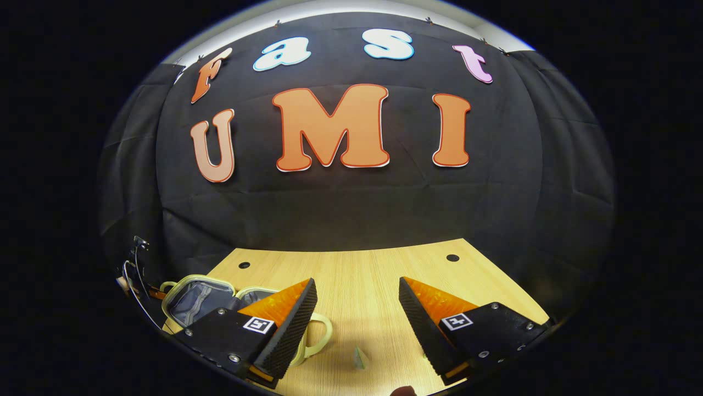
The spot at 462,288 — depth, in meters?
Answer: Roughly 0.411 meters.
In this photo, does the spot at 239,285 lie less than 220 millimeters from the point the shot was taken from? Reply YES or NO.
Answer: NO.
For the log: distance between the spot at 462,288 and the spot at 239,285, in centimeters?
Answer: Close to 74.1 centimeters.
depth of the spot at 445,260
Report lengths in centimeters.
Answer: Roughly 57.2 centimeters from the viewpoint.
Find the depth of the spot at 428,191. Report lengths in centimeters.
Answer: Close to 59.5 centimeters.
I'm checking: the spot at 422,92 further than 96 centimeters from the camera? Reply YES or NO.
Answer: NO.
